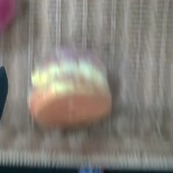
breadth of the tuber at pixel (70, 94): 2.7in
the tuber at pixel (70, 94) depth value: 7.5in
